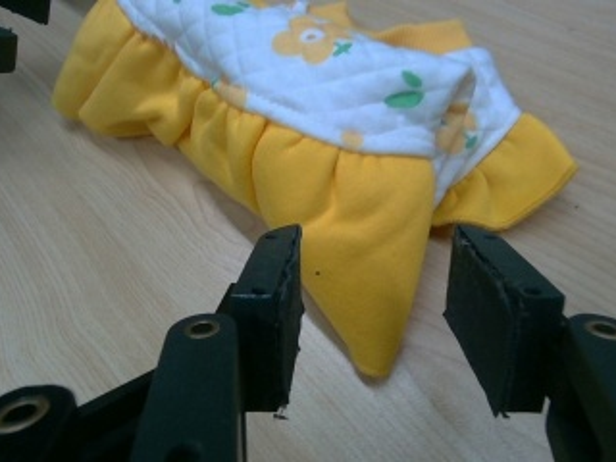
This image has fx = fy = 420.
(1) what depth is the surface at column 116, row 41 at
Give it in cm. A rough figure will do.
Solution: ~20 cm.
(2) How far does the surface at column 124, row 432 lie from the point of view of this shot (cm)? A rough figure will do.
Solution: ~6 cm.
(3) Estimate how far the surface at column 601, row 235 lies from the surface at column 455, row 201 in the physical scene. Give it in cm. A rough figure will do.
Solution: ~6 cm.
(4) does the surface at column 407, row 368 exceed 8 cm in distance from the camera
True or false?
Solution: True.
(5) Depth estimate for the surface at column 41, row 291, please. Give it in cm. A rough figure will do.
Solution: ~19 cm.
(6) The surface at column 601, row 235: more than 20 cm from the lens or not? True or false?
Solution: False.
(7) What's the depth to the surface at column 195, row 362 (cm)? A rough figure will do.
Solution: ~6 cm.
